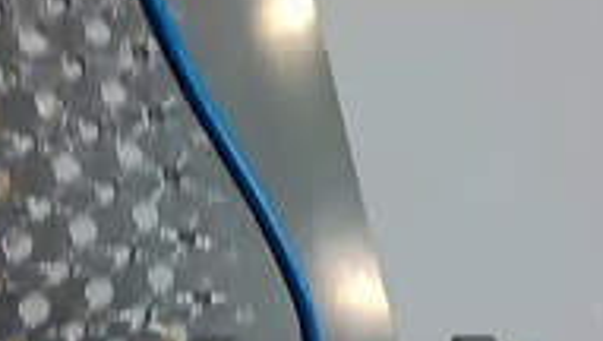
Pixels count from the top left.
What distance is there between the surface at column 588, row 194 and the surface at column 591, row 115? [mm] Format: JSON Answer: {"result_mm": 31}
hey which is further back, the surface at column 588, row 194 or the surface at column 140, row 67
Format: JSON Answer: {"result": "surface at column 588, row 194"}
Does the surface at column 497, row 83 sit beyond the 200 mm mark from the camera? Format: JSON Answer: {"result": true}
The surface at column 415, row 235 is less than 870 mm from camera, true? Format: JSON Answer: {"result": true}
